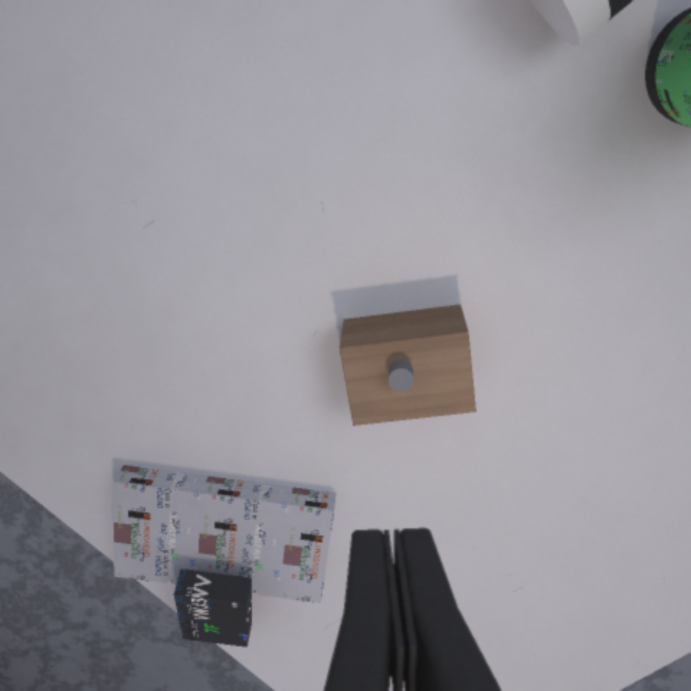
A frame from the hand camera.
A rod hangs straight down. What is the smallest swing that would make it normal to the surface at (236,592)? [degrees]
67
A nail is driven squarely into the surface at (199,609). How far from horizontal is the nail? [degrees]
67
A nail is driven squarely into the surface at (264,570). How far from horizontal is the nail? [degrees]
90
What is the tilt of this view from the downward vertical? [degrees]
24
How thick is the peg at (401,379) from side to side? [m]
0.013
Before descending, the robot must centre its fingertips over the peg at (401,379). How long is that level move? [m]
0.055
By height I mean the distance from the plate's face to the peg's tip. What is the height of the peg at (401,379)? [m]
0.011
